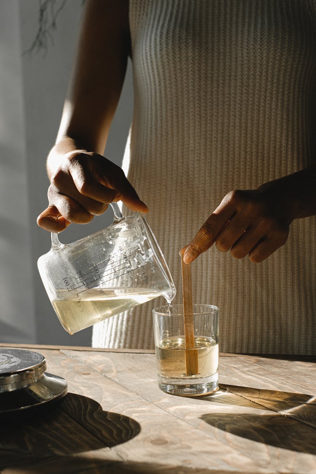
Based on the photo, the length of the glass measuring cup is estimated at 14 centimetres.
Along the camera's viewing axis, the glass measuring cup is 94 centimetres out.
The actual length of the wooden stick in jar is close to 14 centimetres.
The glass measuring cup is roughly 9 centimetres across.
